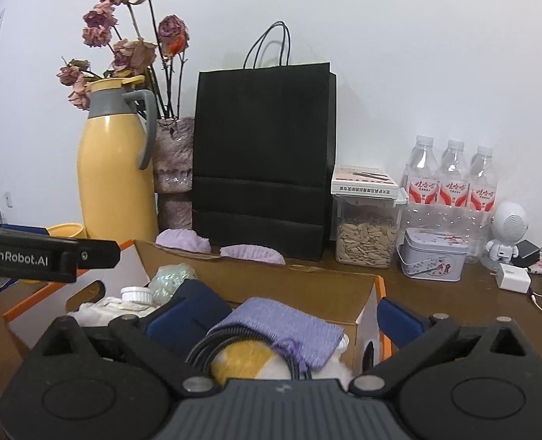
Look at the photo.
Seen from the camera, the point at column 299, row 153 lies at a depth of 457 millimeters.
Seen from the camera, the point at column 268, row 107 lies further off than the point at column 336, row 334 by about 244 millimeters.
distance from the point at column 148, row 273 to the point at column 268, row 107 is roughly 319 millimeters
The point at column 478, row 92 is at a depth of 419 millimeters.
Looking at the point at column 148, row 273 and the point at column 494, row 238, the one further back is the point at column 494, row 238.
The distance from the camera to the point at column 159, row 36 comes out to 393 millimeters.
